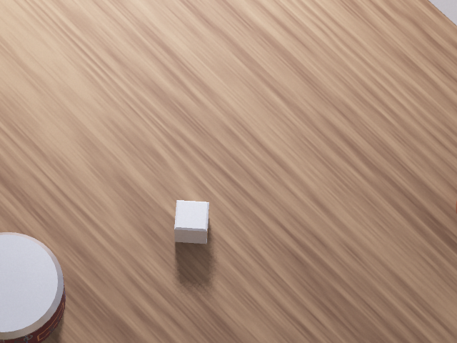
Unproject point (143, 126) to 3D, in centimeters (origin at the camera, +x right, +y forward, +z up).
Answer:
(-6.5, 153.9, 3.4)

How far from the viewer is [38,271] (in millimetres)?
1443

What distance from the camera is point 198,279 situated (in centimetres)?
148.0

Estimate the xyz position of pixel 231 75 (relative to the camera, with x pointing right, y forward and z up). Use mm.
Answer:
(3, 1561, 75)

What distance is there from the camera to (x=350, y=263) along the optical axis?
4.883ft

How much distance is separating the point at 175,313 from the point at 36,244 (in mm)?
114

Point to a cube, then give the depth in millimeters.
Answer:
(191, 221), 1475 millimeters

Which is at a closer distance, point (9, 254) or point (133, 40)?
point (9, 254)

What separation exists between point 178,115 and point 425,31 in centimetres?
21.0

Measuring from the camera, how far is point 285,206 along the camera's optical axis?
4.951 ft

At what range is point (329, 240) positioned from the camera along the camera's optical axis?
1.497m

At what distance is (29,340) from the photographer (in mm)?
1435

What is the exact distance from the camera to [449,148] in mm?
1535

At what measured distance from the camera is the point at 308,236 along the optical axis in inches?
58.98

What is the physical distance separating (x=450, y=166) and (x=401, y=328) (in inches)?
5.56

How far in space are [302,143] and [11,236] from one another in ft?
0.787

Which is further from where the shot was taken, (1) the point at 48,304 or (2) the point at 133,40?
(2) the point at 133,40
